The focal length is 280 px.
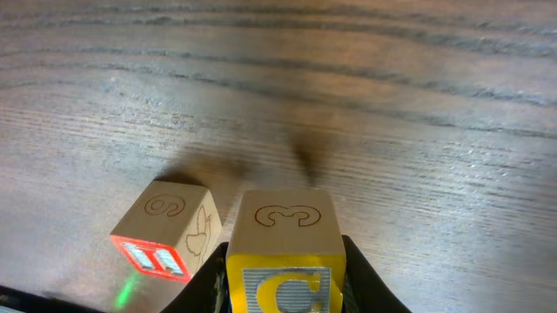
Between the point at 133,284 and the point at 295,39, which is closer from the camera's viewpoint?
the point at 295,39

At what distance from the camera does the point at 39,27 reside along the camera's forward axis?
9.0 centimetres

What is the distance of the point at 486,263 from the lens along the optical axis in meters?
0.111

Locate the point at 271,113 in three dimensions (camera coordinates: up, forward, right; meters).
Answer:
(0.014, 0.089, -0.003)

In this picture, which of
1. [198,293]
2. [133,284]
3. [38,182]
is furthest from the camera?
[133,284]

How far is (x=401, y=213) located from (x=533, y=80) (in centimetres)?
5.7

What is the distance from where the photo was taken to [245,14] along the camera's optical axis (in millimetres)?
71

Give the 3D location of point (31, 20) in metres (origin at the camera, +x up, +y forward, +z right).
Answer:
(0.043, 0.089, -0.078)

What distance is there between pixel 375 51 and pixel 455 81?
0.069ft

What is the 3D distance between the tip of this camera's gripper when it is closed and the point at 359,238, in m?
0.043

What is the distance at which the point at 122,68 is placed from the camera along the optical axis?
0.092m

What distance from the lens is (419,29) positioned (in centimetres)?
6.4

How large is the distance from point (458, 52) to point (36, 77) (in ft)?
0.455

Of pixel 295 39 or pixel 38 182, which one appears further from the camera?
pixel 38 182

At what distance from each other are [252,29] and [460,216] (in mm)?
92

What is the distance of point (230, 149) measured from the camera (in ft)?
0.341

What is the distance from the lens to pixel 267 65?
3.11 inches

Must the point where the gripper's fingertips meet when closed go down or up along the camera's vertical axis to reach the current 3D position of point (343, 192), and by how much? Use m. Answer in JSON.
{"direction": "up", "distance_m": 0.021}

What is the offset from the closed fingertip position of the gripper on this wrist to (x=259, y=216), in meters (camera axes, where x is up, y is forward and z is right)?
(0.016, -0.010, -0.005)

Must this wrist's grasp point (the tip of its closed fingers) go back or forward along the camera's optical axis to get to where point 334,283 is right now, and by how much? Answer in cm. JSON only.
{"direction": "back", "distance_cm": 2.1}

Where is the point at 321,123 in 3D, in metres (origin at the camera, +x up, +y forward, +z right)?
(0.010, 0.087, 0.013)

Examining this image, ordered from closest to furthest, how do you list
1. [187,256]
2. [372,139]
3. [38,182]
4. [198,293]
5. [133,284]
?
[198,293], [372,139], [187,256], [38,182], [133,284]

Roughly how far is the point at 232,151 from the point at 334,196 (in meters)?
0.042

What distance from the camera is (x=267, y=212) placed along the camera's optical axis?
87 millimetres

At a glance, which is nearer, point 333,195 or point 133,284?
point 333,195

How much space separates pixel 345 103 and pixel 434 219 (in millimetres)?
57

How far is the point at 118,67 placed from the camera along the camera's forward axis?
0.092 m
